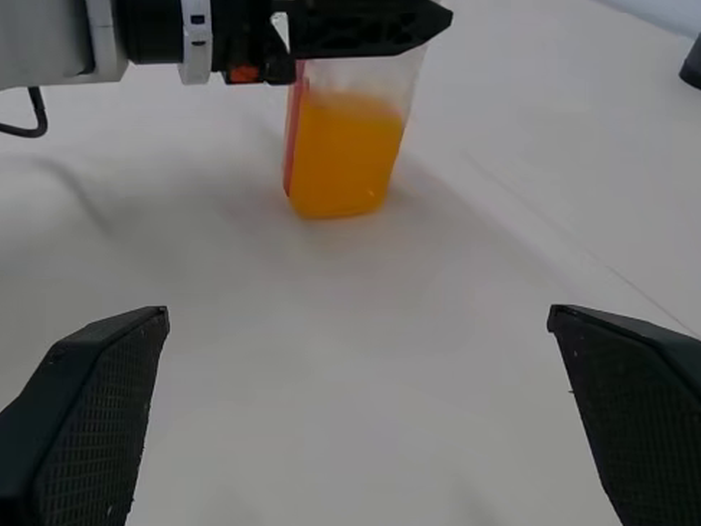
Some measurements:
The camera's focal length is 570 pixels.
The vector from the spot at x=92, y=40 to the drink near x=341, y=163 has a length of 12.9 centimeters.
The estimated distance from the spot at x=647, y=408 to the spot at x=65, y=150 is 34.2 centimeters.
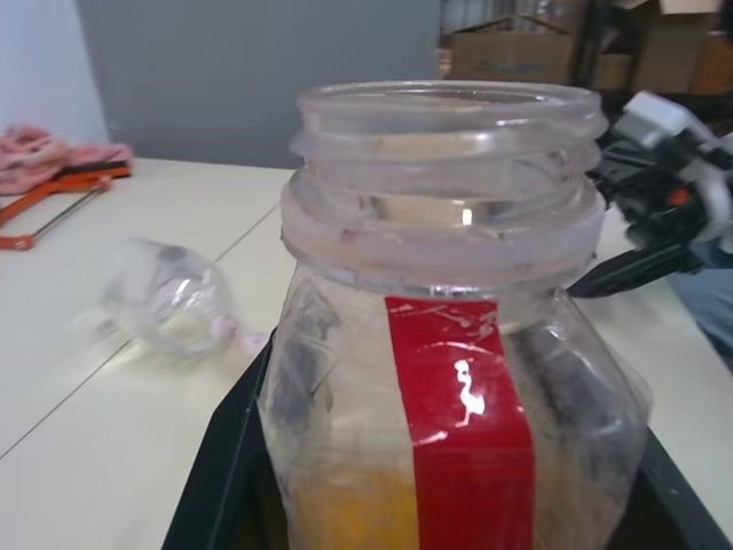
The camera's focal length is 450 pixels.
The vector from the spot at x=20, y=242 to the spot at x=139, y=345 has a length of 23.4 centimeters.
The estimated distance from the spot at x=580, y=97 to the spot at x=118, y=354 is 31.1 centimeters.
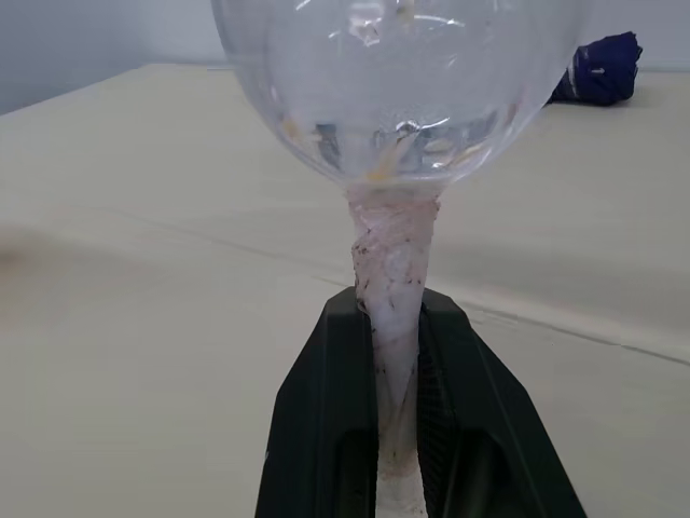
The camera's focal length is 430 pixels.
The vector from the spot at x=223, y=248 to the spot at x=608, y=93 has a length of 34.6 centimeters.
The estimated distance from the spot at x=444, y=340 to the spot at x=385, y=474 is 3.0 centimeters.
